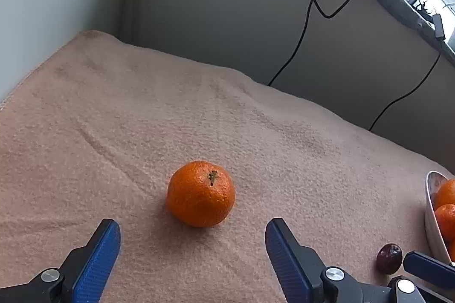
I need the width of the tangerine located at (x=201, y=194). 3.6 cm.
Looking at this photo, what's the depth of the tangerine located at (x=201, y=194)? 12.8 cm.
